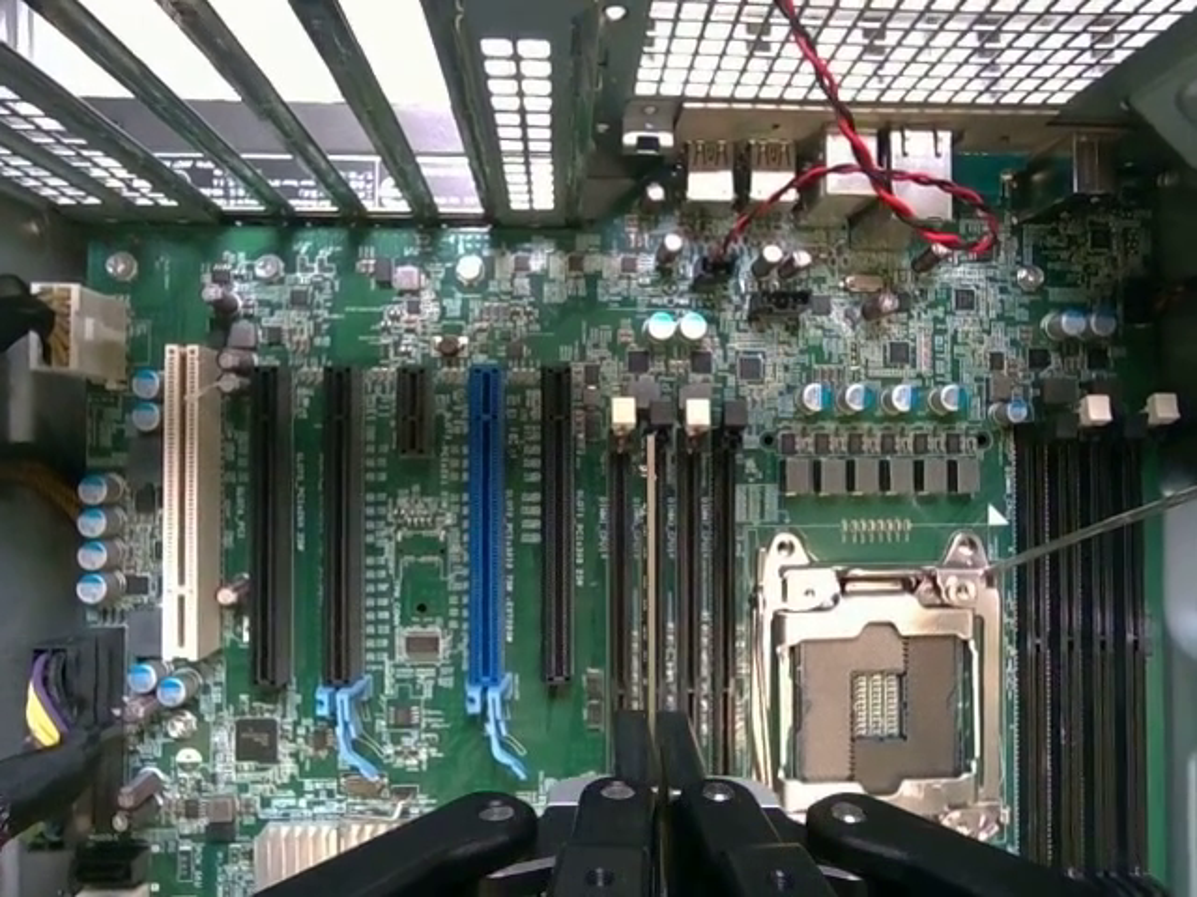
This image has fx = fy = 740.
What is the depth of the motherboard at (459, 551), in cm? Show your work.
Real size: about 28.3 cm
Endpoints: (84, 565), (1056, 531)
Size in pixels = sqrt((1056 - 84)^2 + (565 - 531)^2) = 973 px
Depth = focal length * real size / size in pixels = 740 * 28.3 / 973 = 21.5 cm
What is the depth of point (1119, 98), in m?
0.18
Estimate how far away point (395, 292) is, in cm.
21.6
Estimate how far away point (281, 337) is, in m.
0.21
